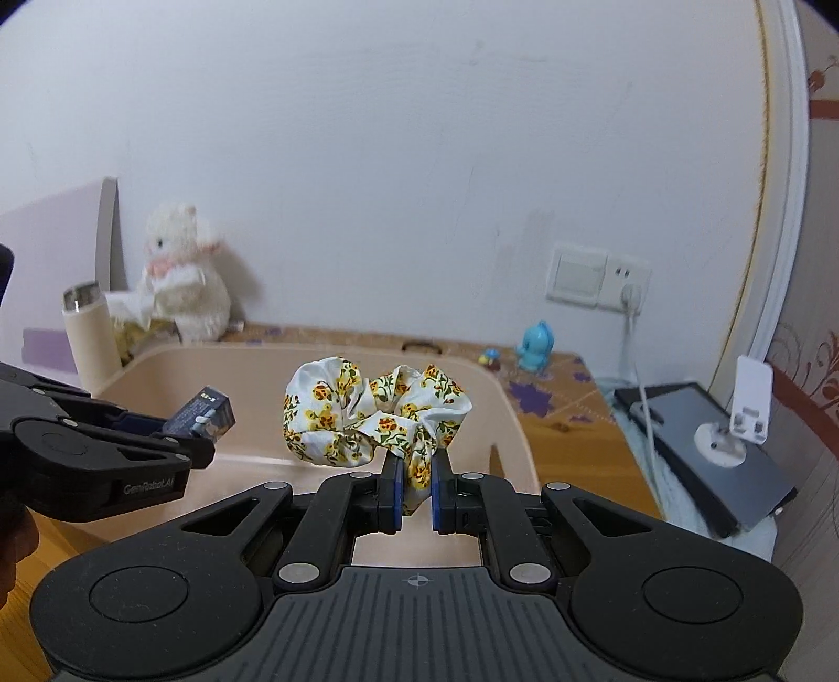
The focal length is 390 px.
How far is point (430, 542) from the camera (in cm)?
28.4
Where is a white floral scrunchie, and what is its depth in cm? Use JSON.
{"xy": [336, 413], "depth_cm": 14.6}
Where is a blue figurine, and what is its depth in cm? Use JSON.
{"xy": [534, 351], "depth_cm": 54.5}
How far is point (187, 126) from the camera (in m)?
0.482
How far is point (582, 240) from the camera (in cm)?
54.3
